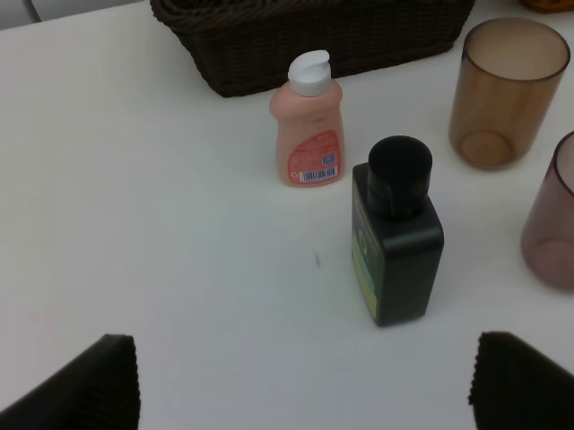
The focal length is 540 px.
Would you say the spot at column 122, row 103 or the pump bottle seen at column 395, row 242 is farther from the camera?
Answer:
The spot at column 122, row 103 is more distant.
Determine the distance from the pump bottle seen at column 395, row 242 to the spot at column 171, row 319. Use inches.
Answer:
Somewhere around 7.3 in.
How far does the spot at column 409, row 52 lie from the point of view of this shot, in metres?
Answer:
Depth: 0.524 m.
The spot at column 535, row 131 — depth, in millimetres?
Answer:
Around 405 mm.
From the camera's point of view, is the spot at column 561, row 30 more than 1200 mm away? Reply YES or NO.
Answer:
NO
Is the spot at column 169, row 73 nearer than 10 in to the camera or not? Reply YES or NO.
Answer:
NO
